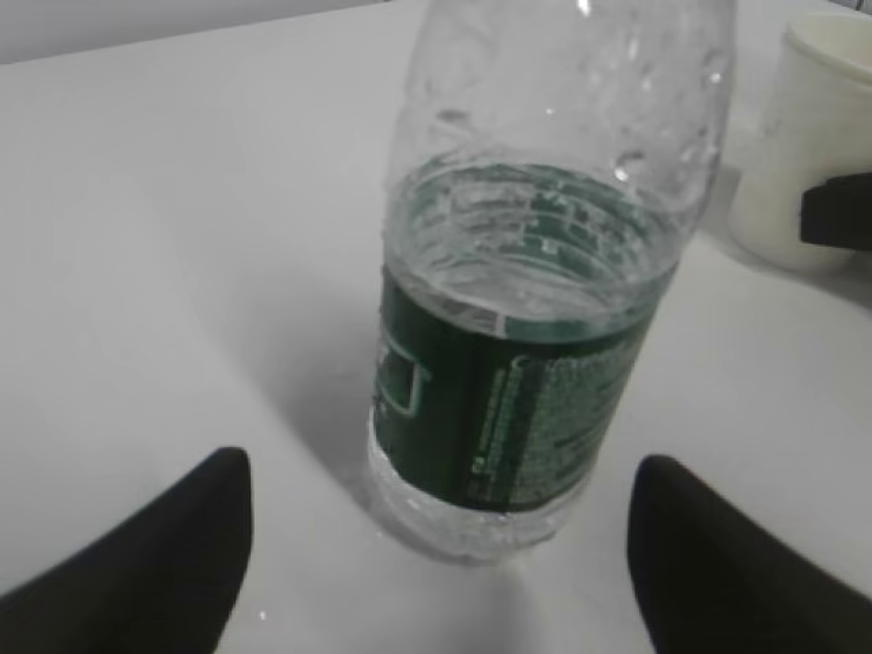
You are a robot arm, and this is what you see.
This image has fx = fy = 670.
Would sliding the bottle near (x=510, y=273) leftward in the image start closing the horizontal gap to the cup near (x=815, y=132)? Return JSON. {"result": "no"}
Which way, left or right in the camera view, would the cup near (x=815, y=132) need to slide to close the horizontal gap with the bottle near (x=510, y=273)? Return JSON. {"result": "left"}
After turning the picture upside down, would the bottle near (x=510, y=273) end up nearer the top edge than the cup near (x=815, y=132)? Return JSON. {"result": "yes"}
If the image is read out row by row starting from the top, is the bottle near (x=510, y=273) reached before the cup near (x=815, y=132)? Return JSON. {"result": "no"}
